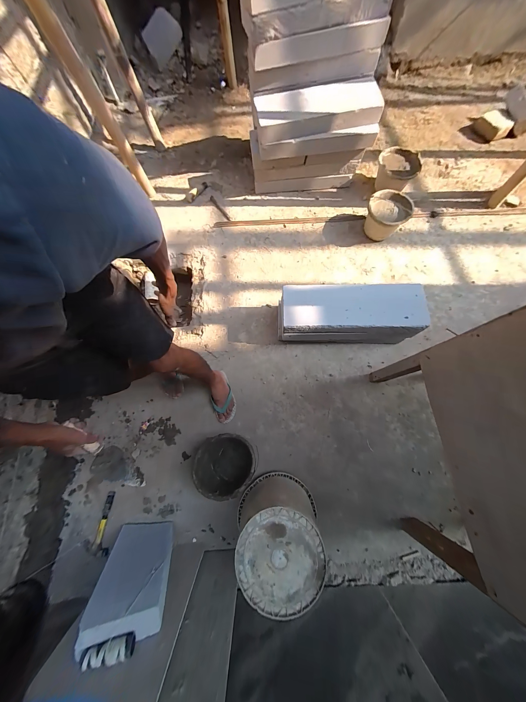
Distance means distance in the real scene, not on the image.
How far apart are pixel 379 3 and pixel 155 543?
7.753 feet

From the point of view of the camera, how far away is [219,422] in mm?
1056

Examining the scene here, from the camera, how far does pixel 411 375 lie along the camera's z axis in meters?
1.115

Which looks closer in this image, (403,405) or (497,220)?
(403,405)

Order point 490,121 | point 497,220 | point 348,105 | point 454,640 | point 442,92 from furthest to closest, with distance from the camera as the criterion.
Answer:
1. point 442,92
2. point 490,121
3. point 497,220
4. point 348,105
5. point 454,640

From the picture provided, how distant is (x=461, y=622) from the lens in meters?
0.715

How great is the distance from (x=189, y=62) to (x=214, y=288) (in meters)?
2.030

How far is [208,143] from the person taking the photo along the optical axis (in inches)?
65.07

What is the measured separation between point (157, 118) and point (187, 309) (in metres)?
1.557

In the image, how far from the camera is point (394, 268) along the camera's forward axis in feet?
4.219

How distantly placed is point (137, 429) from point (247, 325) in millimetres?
736

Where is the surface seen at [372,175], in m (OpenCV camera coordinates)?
(0.717, -1.153, 1.469)

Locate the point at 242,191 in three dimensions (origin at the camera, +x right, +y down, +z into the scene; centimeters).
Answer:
(-13.9, -105.9, 147.9)

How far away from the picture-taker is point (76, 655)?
54.0 centimetres

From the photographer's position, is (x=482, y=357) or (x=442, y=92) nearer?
(x=482, y=357)

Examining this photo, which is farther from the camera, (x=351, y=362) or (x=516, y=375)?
(x=351, y=362)

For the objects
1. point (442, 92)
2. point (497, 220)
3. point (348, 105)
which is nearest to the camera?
point (348, 105)

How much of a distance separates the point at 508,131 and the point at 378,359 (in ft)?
6.134

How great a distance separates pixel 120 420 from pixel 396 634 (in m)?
1.265

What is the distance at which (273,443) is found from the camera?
1028mm

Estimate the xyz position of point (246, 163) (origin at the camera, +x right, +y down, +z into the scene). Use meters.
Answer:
(-0.115, -1.315, 1.565)

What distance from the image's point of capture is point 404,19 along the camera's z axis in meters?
1.544

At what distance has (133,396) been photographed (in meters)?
1.101
